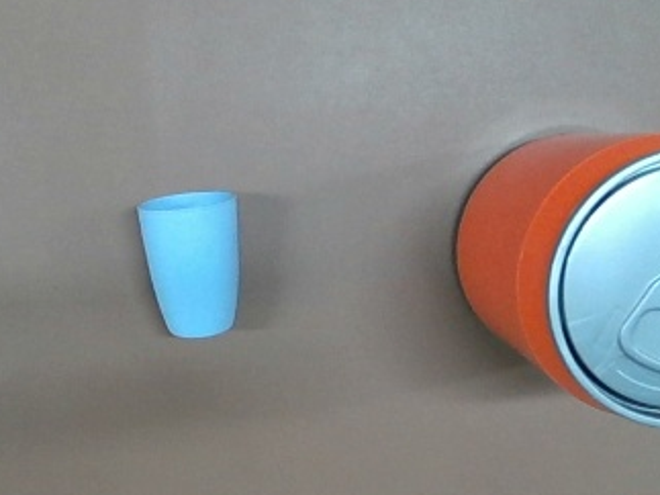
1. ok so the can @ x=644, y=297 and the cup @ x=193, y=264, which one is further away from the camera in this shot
The cup
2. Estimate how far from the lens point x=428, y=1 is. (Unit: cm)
64.3 cm
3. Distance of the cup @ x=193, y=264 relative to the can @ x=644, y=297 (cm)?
30.9 cm
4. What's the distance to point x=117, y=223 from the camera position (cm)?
65.4 cm
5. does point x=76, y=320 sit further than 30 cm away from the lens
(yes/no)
Yes
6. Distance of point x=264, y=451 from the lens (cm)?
68.7 cm
